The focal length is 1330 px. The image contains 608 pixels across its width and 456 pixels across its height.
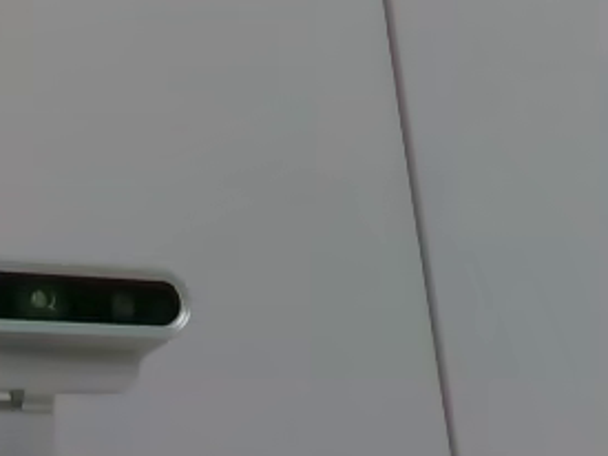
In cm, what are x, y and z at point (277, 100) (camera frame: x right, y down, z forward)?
(-1.8, -8.5, 89.4)

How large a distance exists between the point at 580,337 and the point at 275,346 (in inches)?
8.33

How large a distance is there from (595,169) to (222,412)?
30.6cm

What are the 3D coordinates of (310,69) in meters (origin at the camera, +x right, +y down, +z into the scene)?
(0.005, -0.106, 0.899)

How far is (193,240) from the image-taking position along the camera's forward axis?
0.88 metres

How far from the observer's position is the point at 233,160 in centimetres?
88.7

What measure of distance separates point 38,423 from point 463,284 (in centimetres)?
47.0

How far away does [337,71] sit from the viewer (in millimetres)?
902

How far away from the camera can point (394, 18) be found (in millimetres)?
910

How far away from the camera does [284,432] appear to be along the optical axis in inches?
35.11

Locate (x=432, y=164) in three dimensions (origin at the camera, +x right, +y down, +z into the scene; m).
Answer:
(0.086, -0.043, 0.916)

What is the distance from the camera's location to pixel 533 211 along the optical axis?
0.93 meters

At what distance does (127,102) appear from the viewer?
0.87 meters

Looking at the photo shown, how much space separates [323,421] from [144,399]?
0.12 m

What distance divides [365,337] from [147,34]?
250mm

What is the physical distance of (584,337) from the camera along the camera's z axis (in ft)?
3.08

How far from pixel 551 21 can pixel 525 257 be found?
6.42 inches

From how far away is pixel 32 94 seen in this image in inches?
33.85
